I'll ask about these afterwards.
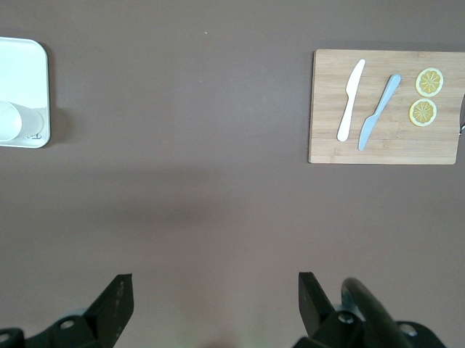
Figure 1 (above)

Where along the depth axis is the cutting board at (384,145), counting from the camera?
Approximately 0.621 m.
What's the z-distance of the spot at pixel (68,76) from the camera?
The camera is 0.586 m from the spot at pixel (68,76).
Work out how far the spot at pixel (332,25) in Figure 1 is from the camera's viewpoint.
Roughly 0.584 m from the viewpoint.
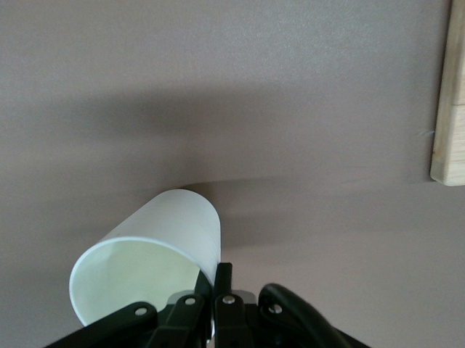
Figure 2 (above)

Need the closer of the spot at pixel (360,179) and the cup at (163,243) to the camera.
The cup at (163,243) is nearer the lens.
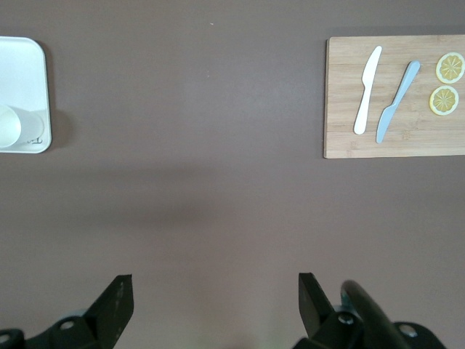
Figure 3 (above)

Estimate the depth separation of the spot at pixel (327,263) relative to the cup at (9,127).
0.127 m, approximately.
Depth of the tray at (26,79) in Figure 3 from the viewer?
Approximately 0.545 m.
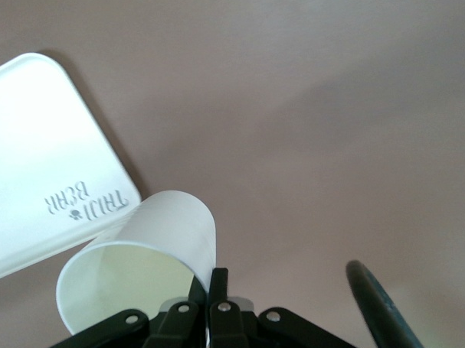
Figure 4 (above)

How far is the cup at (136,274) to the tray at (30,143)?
0.259 m
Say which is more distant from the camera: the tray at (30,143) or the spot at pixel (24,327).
The spot at pixel (24,327) is the more distant one.
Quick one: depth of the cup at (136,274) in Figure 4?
Approximately 0.187 m.
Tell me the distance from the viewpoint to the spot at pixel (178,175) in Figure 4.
It's about 0.368 m away.
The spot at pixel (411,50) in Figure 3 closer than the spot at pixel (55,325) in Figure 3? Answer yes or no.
No.
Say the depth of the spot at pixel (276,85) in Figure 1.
Around 0.601 m.
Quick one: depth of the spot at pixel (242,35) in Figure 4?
It's 0.314 m away.
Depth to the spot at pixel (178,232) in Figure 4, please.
Maybe 0.147 m.
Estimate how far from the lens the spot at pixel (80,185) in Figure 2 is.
0.207 m from the camera.
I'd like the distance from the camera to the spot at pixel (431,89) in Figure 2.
0.183 m, roughly.
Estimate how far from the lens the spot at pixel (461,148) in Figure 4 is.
Maybe 0.355 m.
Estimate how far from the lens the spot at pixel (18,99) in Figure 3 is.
About 0.552 m.
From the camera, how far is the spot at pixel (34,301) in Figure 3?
Estimated at 0.633 m.
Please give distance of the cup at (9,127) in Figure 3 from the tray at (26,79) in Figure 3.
It comes to 0.104 m.
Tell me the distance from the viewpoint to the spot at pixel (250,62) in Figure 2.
Maybe 0.179 m.
